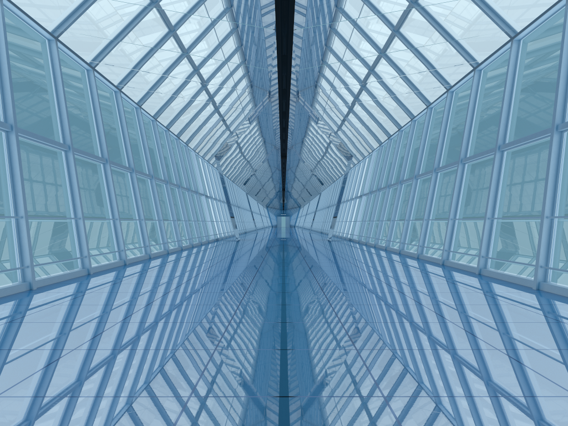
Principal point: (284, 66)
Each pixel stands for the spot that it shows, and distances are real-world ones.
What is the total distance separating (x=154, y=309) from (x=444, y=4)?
560cm

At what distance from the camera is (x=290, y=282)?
23.4 feet

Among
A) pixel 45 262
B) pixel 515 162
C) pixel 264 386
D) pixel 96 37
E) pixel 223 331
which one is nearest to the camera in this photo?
pixel 264 386

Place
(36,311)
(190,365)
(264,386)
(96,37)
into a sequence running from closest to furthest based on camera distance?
(264,386) < (190,365) < (36,311) < (96,37)

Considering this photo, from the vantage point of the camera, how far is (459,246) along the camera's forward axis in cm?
2549

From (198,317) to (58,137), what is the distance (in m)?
31.6

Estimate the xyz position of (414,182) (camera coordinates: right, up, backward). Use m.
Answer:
(4.05, -3.60, -14.63)

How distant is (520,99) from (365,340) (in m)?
36.3

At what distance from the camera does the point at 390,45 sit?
852cm

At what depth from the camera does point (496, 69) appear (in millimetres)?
36891

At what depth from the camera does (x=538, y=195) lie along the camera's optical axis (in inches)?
1229

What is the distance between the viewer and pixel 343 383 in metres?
2.66

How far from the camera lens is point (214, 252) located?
47.8 feet

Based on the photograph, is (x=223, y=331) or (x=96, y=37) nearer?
(x=223, y=331)

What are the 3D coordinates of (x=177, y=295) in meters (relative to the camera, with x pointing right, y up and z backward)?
(-1.32, -2.84, -5.82)

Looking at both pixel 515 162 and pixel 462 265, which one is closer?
pixel 462 265

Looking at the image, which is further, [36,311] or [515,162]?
[515,162]

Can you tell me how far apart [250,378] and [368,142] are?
18.9m

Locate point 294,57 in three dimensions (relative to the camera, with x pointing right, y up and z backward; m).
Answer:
(0.19, 0.15, -8.11)

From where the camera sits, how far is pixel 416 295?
19.3 ft

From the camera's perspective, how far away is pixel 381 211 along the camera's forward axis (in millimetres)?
18141

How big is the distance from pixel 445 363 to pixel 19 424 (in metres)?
2.43

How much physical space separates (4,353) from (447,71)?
1011 cm
